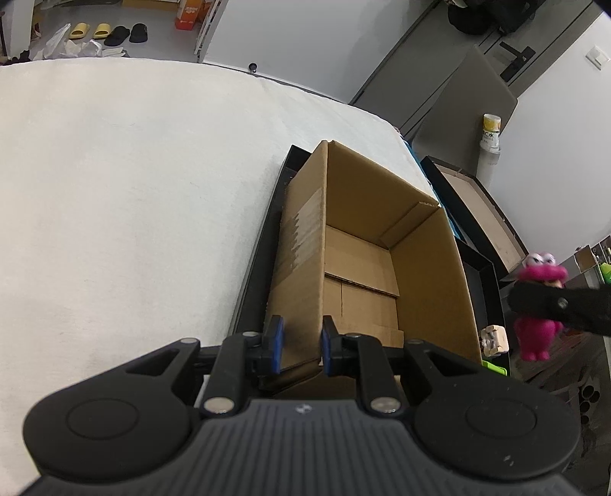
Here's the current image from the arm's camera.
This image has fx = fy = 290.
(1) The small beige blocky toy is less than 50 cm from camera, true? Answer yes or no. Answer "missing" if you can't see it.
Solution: yes
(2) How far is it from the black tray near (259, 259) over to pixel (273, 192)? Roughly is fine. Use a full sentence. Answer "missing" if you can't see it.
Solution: The real-world distance between the black tray near (259, 259) and pixel (273, 192) is approximately 8 cm.
